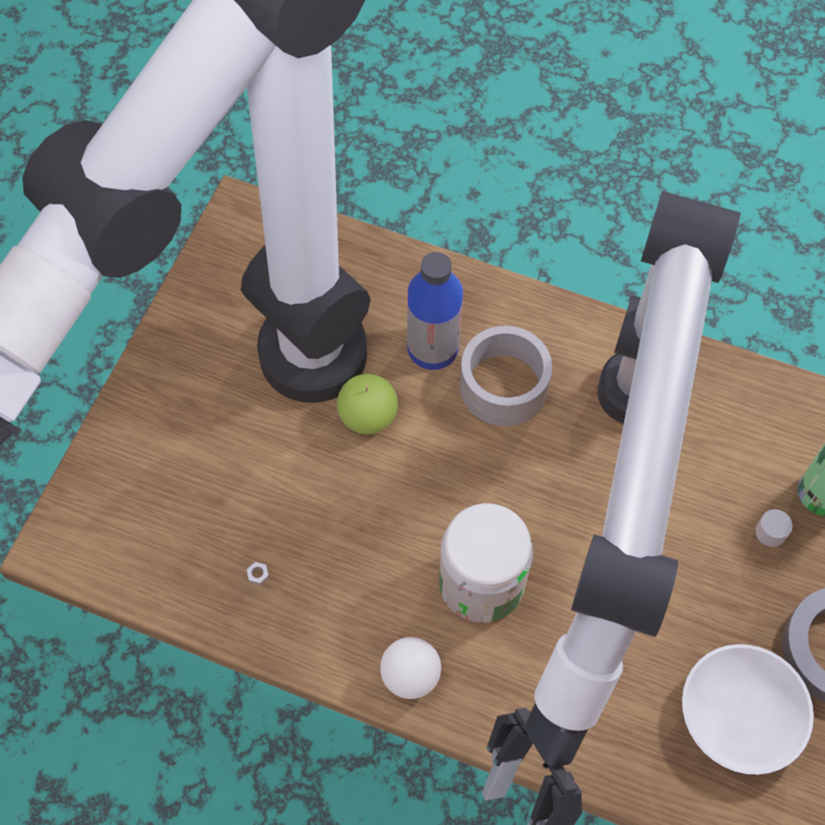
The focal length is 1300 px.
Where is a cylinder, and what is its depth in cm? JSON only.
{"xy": [774, 528], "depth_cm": 128.5}
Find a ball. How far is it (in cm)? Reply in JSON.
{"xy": [410, 667], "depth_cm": 118.7}
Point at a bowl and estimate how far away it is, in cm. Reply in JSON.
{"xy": [747, 709], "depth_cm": 122.4}
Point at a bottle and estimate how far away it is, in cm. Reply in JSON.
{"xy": [434, 313], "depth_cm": 128.7}
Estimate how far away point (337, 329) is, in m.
1.27
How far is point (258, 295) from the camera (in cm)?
126.2
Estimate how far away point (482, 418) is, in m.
1.36
